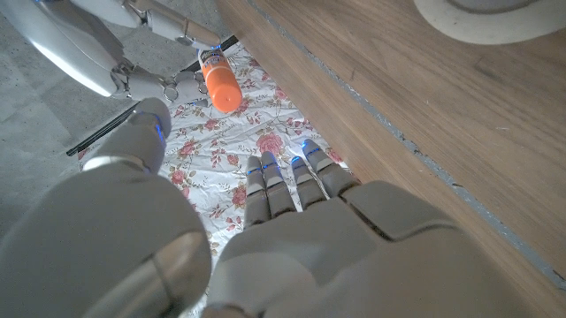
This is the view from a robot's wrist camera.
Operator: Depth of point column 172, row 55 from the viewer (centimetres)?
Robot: 85.9
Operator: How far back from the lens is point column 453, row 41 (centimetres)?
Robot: 16.4
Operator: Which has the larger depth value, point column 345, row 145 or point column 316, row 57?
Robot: point column 345, row 145
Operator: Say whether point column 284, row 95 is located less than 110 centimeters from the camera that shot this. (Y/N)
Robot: Y
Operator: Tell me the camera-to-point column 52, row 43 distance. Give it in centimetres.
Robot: 16.5
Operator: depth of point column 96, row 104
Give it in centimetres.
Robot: 83.3
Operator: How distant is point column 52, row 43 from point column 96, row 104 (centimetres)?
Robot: 89.3
